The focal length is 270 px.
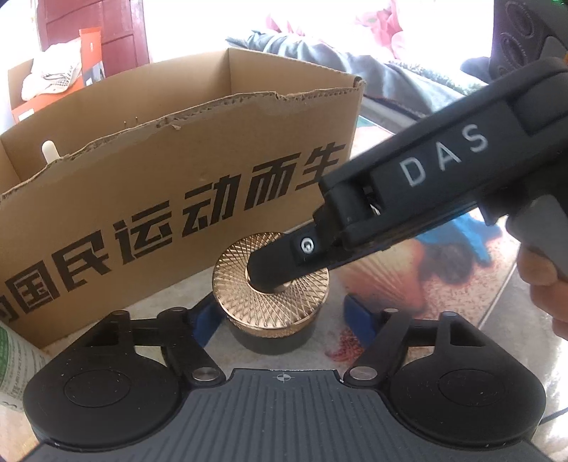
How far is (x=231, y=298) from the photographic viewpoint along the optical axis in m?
0.110

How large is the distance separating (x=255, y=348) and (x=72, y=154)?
128 millimetres

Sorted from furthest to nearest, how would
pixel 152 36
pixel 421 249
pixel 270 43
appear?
pixel 152 36 > pixel 270 43 > pixel 421 249

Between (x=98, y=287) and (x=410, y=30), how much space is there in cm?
76.4

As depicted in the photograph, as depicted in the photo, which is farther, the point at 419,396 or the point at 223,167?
the point at 223,167

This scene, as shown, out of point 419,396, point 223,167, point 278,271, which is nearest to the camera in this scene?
point 419,396

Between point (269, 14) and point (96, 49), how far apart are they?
85.7 cm

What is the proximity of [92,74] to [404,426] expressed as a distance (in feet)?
4.566

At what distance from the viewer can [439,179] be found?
0.149 feet

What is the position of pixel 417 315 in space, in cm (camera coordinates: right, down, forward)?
(8.4, 5.2, 14.9)

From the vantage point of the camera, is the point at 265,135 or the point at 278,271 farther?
the point at 265,135

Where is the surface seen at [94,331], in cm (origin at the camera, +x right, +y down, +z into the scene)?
(-6.8, 3.5, 7.2)

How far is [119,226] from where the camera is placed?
0.353ft

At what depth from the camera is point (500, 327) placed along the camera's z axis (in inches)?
5.39

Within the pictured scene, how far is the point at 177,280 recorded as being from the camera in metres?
0.159

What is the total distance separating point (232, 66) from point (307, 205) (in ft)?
0.659

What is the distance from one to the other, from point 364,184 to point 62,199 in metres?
0.112

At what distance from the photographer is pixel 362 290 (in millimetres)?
163

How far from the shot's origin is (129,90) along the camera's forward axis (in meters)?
0.217

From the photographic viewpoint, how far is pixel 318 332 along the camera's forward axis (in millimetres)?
143

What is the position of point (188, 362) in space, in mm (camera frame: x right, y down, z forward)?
(-27, 36, 65)

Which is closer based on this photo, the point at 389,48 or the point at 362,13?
the point at 389,48

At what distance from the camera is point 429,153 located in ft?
0.151
